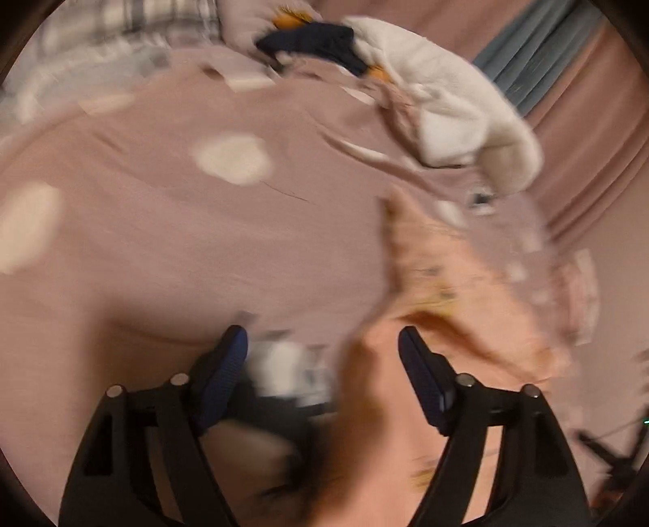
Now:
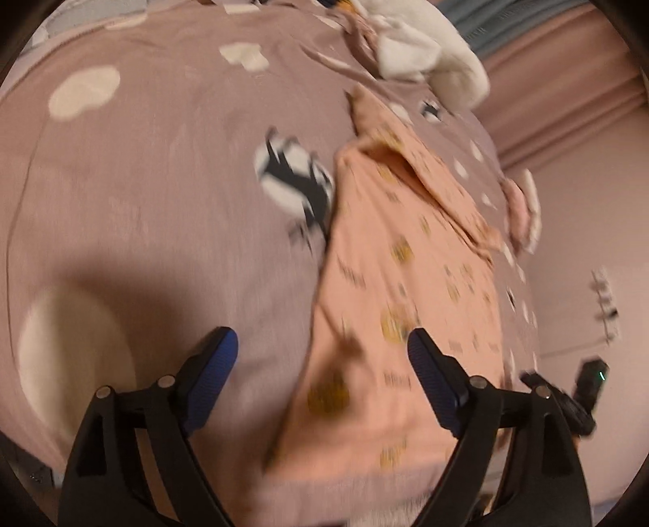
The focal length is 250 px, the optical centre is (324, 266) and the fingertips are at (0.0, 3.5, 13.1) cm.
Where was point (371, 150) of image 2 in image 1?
[410, 315]
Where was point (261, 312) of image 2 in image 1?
out of view
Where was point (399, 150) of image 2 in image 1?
[449, 313]
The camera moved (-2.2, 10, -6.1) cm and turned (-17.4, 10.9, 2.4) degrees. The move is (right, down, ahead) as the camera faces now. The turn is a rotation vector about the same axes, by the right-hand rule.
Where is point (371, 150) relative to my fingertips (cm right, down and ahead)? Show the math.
Same point in image 1: (410, 315)
Lens distortion: too large to triangulate
Depth by eye: about 23.3 cm
Right of the camera: about 4.8 cm
Down from the camera: about -11.9 cm
From the fingertips = (right, down, depth) - fingertips = (4.8, -11.9, 23.3) - (0.0, 3.5, 13.1) = (4.8, -15.4, 10.2) cm
Between the fingers? no
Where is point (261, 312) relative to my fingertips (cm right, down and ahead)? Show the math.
Same point in image 1: out of view, so can't triangulate
Depth by eye: about 11.9 cm
Right of the camera = (x - centre x) * depth / focal length = (261 - 324) * 11.9 / 250 = -3.0 cm
Down from the camera = (y - centre y) * depth / focal length = (312 - 266) * 11.9 / 250 = 2.2 cm
From the fingertips = (right, down, depth) - fingertips = (-3.0, 2.2, 11.9) - (0.0, 3.5, 13.1) = (-3.0, -1.3, -1.2) cm
Between the fingers? maybe
